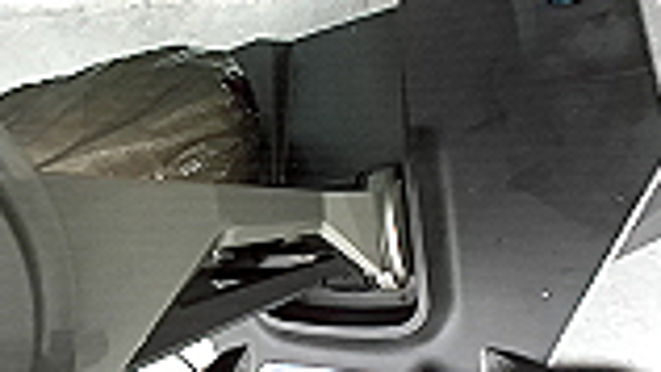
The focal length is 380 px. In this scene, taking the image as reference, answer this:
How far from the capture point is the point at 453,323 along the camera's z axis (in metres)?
0.369

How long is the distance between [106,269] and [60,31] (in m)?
1.281

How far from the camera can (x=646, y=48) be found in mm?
345

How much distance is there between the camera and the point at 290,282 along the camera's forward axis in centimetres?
24.6

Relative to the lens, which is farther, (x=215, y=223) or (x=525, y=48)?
(x=525, y=48)

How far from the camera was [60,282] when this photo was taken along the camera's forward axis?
10.0 centimetres

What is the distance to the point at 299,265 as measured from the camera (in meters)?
0.268

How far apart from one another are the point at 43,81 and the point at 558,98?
503mm

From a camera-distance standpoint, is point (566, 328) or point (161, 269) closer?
point (161, 269)

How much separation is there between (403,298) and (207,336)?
265 millimetres

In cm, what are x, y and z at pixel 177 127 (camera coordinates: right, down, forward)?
(-13.9, -5.4, 34.1)

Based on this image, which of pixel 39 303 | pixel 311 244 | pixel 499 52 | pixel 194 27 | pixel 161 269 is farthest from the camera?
pixel 194 27

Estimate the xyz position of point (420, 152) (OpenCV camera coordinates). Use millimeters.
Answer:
(96, -36, 409)

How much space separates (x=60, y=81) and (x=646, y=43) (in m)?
0.549

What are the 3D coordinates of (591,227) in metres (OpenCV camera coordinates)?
(0.233, 0.037, 0.343)

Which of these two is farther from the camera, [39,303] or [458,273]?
[458,273]

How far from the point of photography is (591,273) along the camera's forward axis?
0.338 meters

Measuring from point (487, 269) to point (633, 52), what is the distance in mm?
239

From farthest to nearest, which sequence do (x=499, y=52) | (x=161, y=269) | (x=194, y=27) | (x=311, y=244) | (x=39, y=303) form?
(x=194, y=27) > (x=499, y=52) > (x=311, y=244) > (x=161, y=269) > (x=39, y=303)

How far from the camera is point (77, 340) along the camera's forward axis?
0.116m

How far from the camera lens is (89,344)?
0.392ft

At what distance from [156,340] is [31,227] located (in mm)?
79

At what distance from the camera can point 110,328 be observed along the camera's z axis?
126 mm
